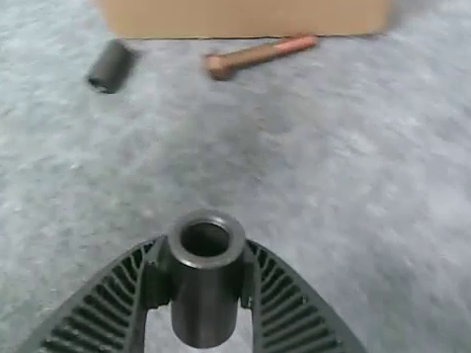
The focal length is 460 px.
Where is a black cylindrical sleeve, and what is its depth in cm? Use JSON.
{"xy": [110, 65], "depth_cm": 29.8}
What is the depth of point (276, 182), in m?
0.257
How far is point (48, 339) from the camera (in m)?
0.087
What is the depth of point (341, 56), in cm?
29.2
